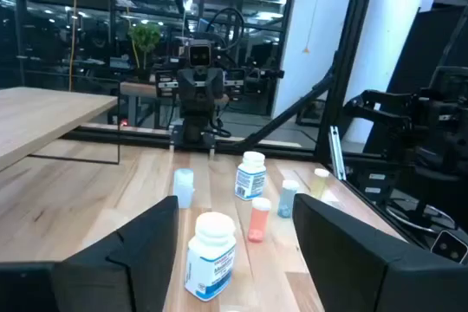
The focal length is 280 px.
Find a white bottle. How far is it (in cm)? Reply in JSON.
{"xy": [210, 263], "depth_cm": 28.0}
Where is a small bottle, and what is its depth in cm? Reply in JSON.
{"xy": [262, 203], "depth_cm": 39.0}
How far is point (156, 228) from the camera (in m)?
0.077
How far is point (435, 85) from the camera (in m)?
0.661
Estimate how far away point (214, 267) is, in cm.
28.3
